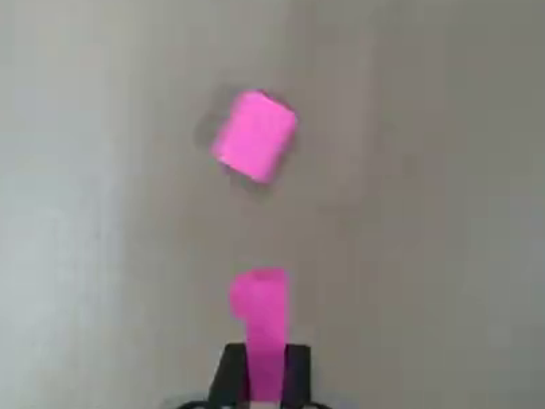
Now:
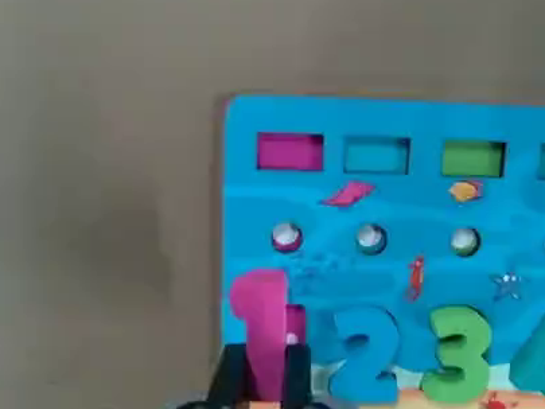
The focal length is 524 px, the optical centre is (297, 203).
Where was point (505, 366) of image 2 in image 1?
out of view
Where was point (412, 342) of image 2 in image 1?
out of view
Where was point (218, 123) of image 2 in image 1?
out of view
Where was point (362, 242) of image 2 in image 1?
out of view
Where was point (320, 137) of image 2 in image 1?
out of view
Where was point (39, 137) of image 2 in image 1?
out of view
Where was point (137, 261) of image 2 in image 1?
out of view
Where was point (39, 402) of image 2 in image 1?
out of view
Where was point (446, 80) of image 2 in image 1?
out of view
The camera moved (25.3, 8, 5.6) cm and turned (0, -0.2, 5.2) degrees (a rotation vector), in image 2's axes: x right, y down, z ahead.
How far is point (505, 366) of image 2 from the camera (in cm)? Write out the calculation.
In image 1: out of view, so can't triangulate
Depth ~ 22.3 cm
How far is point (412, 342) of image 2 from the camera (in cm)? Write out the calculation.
In image 1: out of view, so can't triangulate
Depth ~ 21.8 cm
